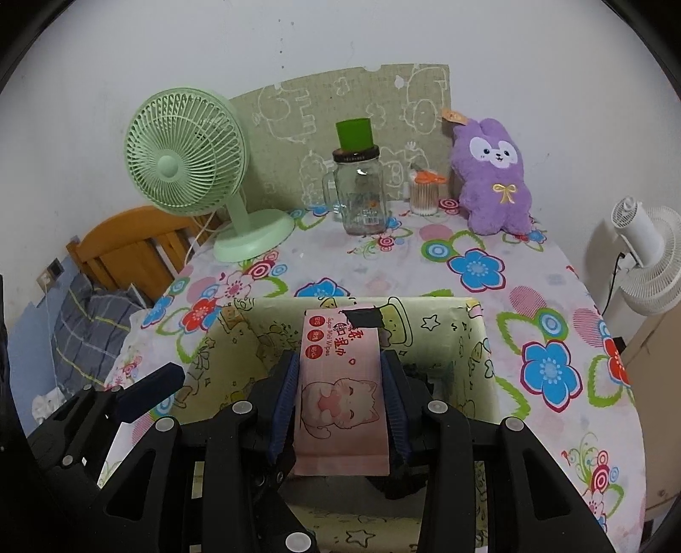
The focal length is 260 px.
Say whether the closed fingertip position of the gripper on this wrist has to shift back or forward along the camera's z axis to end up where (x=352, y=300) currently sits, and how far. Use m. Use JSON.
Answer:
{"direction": "forward", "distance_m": 0.051}

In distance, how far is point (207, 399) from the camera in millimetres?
163

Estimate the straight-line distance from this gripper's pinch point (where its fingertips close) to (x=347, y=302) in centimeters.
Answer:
6.0

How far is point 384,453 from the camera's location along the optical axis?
3.73 inches

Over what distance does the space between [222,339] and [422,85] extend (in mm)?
501

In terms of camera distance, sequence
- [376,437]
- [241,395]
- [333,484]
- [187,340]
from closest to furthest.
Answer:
[376,437], [333,484], [241,395], [187,340]

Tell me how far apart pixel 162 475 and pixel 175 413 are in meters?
0.116

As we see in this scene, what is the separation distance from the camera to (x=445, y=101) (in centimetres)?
35.8

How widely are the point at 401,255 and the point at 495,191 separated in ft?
0.625

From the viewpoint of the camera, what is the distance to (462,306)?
163mm

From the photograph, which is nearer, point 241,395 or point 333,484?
point 333,484

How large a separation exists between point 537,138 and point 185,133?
2.049ft

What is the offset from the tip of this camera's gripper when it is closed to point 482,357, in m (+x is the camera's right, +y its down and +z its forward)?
(0.081, 0.001, 0.002)

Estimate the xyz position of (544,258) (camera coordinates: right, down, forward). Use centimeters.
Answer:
(31.7, -5.1, 30.9)

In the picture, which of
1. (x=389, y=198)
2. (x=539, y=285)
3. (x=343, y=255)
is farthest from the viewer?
(x=389, y=198)

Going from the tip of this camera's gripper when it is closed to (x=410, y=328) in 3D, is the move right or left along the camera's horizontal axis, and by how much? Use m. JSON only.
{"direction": "right", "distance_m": 0.051}

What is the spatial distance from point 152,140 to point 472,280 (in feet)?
1.571

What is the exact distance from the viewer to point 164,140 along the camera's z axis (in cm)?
25.5

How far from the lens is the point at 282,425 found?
3.14 inches

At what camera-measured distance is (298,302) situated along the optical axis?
7.51 inches

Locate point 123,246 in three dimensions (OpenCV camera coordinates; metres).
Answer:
(-0.743, -0.157, 0.671)

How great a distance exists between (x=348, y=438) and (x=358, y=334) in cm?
5.2

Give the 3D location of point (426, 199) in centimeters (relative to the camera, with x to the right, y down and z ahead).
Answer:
(15.6, -16.2, 42.6)

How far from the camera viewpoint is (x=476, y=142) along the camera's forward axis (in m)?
0.342

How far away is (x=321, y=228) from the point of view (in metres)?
0.474

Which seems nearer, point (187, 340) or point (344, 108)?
point (187, 340)

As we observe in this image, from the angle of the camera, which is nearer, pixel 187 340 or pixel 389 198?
pixel 187 340
